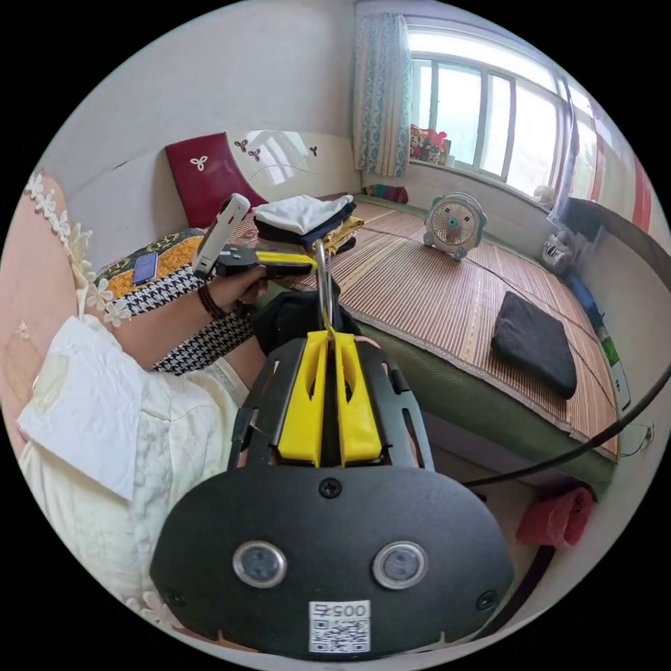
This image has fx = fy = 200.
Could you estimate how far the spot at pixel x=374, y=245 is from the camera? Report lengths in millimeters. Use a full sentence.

From where the picture was taken, the spot at pixel x=374, y=245 is about 987mm away.

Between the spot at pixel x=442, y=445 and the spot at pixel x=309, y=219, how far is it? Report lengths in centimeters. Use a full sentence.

The distance of the spot at pixel x=309, y=219 from the spot at pixel x=442, y=445 is about 121.3cm.

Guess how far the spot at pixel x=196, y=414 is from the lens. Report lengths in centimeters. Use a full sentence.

The spot at pixel x=196, y=414 lies at roughly 26.7cm from the camera.

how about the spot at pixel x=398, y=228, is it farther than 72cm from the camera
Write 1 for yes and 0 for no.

1

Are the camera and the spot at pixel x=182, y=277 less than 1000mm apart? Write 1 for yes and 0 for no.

1

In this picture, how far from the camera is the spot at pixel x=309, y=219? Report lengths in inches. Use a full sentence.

In camera coordinates, the spot at pixel x=309, y=219 has a depth of 27.1in.

